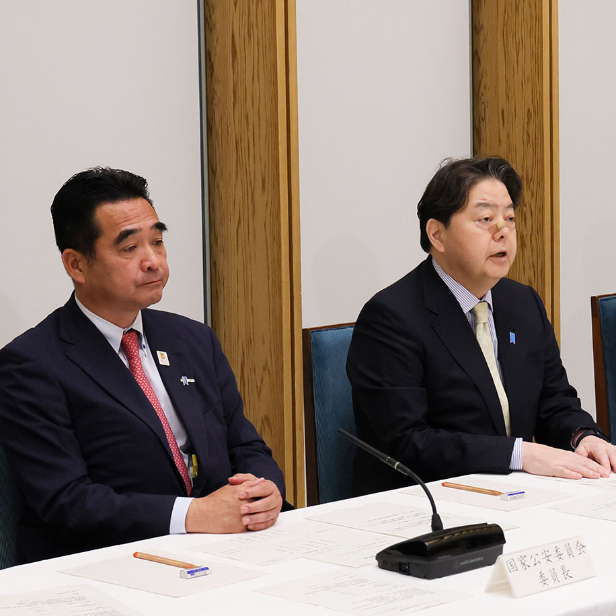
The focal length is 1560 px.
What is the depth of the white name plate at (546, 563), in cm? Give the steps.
Opposite edges: (485, 588), (591, 560)
Actual size parallel to the image plane ≈ 14.7 cm
Apparent size = sqrt((591 - 485)^2 + (588 - 560)^2) = 110 px
Depth = focal length * actual size / apparent size = 1560 * 14.7 / 110 = 208.5 cm
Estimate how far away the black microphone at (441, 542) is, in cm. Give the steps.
Opposite edges: (341, 433), (505, 539)
Actual size parallel to the image plane ≈ 27.6 cm
Apparent size = sqrt((505 - 341)^2 + (539 - 433)^2) = 195 px
Depth = focal length * actual size / apparent size = 1560 * 27.6 / 195 = 220.8 cm
